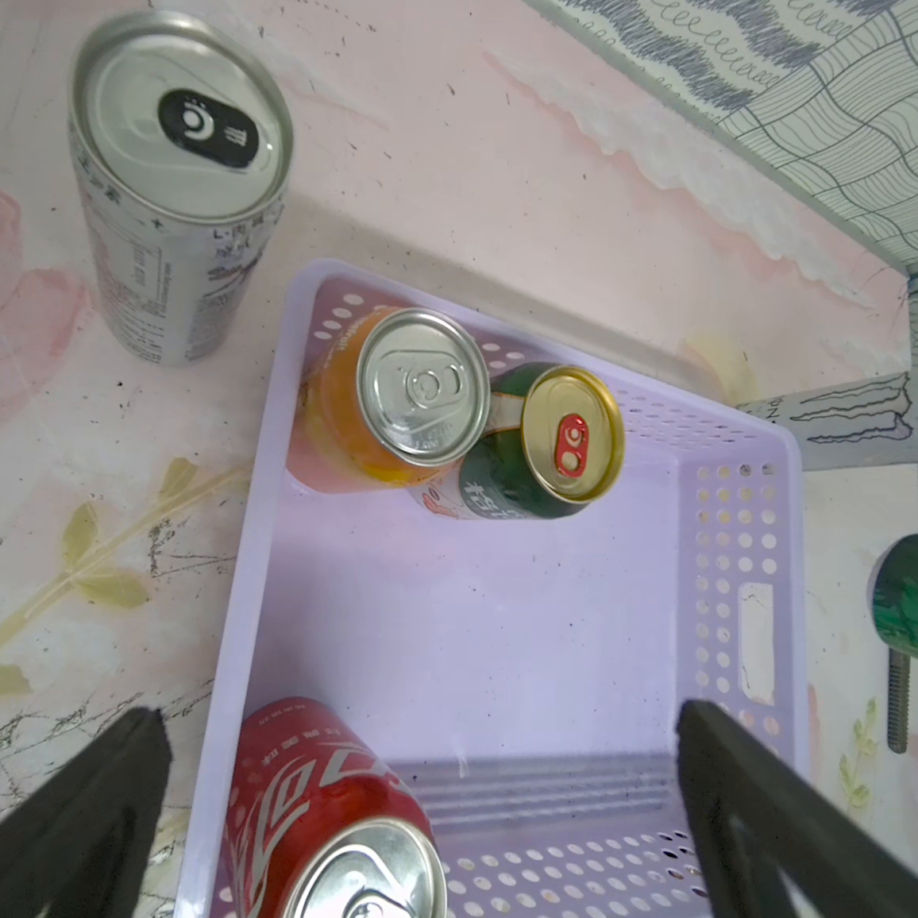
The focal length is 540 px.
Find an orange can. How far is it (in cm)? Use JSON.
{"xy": [391, 417], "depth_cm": 18.7}
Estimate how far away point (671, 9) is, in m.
0.440
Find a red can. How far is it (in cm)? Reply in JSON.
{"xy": [327, 827], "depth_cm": 16.3}
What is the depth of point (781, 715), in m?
0.322
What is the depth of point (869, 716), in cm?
49.6
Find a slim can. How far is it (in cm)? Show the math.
Pixel: (179, 109)
Opposite edges: (81, 202), (289, 165)
Size in the image = √((289 − 81)² + (202 − 165)²) = 211 px
True size ≈ 5.5 cm
Depth = focal length × true size / size in the image = 540 × 5.5 / 211 = 14.1 cm
